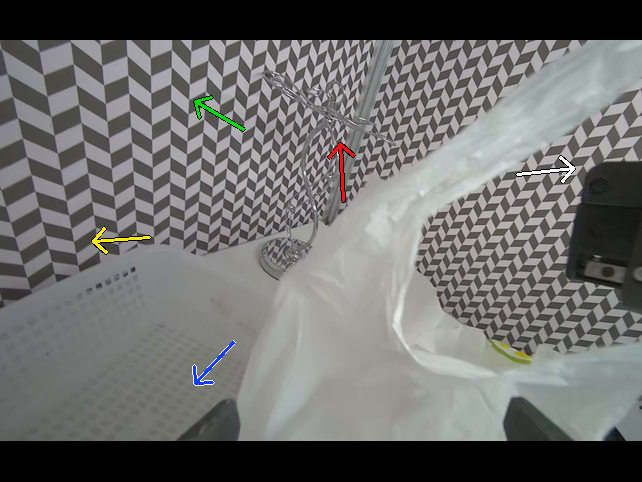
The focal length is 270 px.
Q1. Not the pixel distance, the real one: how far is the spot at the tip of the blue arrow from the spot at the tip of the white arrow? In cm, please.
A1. 75.3

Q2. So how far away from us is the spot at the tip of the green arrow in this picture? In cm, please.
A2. 46.0

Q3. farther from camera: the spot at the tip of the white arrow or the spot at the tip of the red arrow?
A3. spot at the tip of the red arrow

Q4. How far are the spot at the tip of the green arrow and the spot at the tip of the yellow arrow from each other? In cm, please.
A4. 25.6

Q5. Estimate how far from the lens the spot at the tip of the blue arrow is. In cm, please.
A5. 39.2

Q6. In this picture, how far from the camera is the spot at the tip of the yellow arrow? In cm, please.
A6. 46.2

